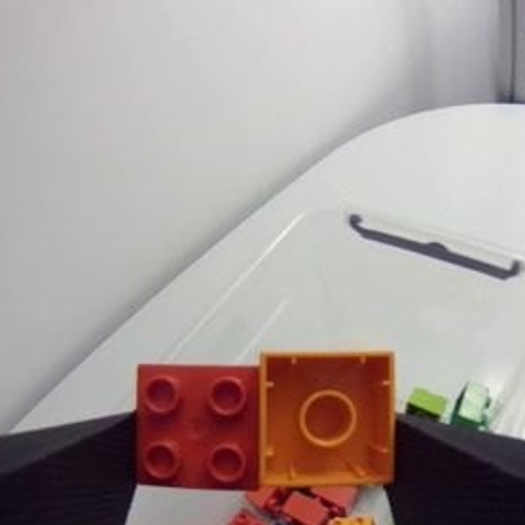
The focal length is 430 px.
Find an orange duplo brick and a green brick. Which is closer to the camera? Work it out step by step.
Orange duplo brick: at (325, 389), depth: about 10.1 cm
Green brick: at (421, 404), depth: about 32.3 cm
Comparison: 10.1 < 32.3
Answer: orange duplo brick
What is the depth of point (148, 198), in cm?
49.4
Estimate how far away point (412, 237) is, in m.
0.267
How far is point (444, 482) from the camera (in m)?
0.072
